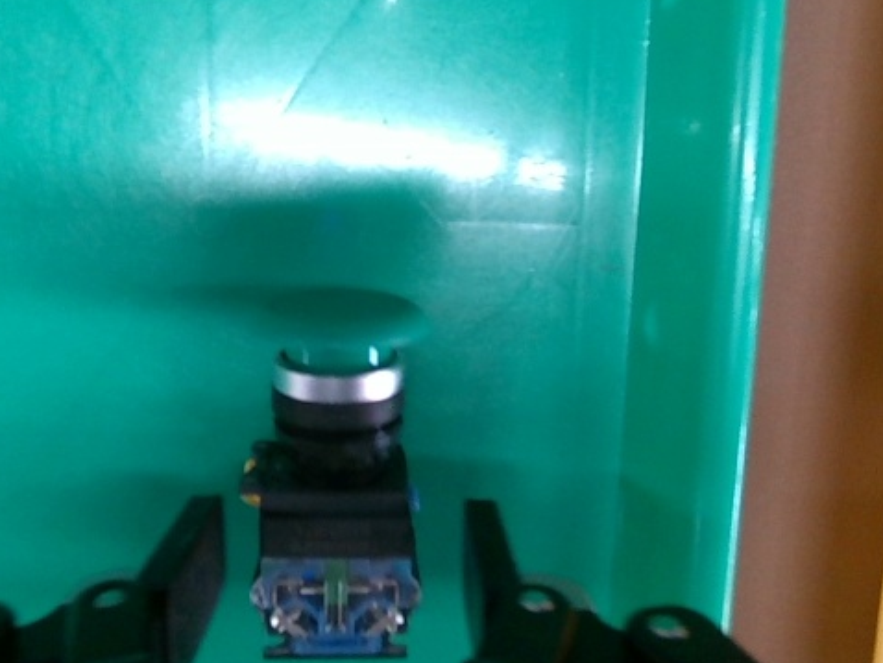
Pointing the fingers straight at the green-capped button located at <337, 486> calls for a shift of 0.2 cm to the left and 1.5 cm up.
